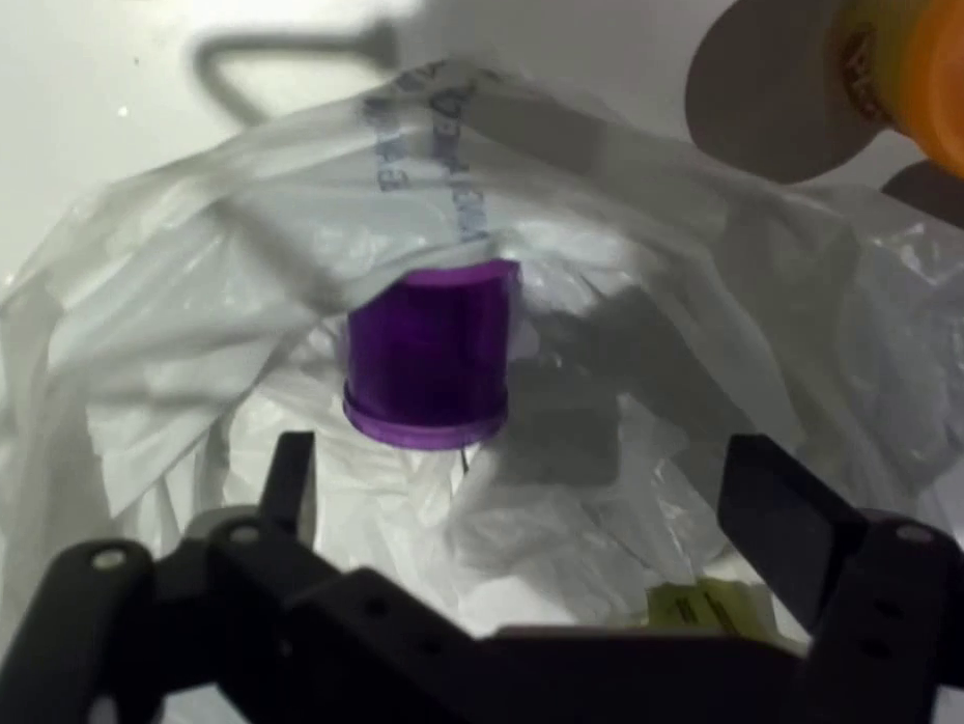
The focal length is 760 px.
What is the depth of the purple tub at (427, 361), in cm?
19.9
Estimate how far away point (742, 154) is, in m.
0.205
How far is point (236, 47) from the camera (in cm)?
20.2
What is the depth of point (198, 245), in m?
0.157
